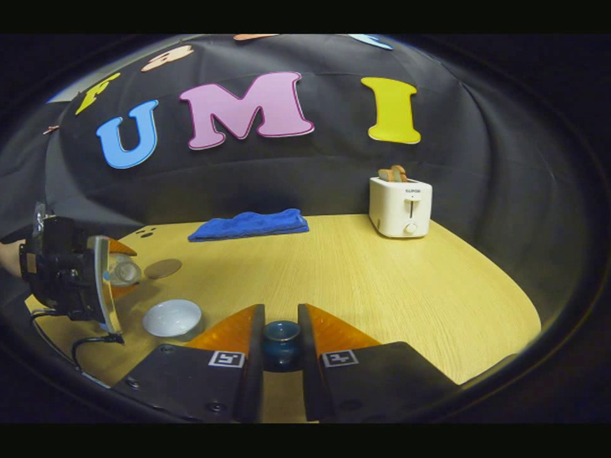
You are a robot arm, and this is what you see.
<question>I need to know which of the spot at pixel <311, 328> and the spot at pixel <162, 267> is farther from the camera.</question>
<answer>spot at pixel <162, 267></answer>
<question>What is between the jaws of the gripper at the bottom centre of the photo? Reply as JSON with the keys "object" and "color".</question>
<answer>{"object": "small round cup or pot", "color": "dark teal"}</answer>
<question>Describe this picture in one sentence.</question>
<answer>A gripper with orange-sided jaws works at a light wooden surface with a white toaster, a folded blue cloth and a white bowl, while a second gripper reaches in from the left and colorful letters hang on a black backdrop.</answer>
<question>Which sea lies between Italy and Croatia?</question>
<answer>The Adriatic Sea</answer>
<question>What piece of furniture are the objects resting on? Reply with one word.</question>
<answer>Table</answer>
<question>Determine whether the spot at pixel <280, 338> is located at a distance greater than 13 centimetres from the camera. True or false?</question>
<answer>False</answer>
